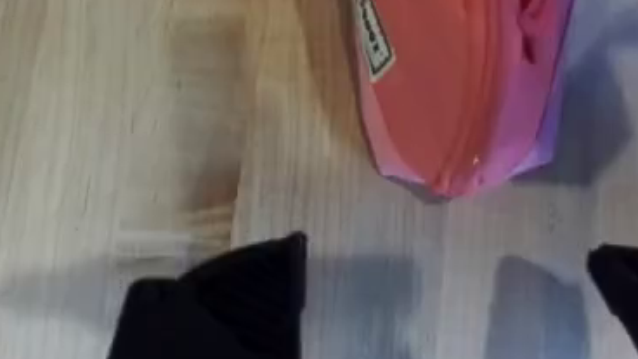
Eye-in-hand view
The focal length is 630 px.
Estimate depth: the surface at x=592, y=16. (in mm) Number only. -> 306
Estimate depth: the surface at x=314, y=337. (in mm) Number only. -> 257
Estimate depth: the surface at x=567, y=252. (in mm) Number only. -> 279
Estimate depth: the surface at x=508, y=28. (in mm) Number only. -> 204
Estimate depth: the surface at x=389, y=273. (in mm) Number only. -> 267
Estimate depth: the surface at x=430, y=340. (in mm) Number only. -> 263
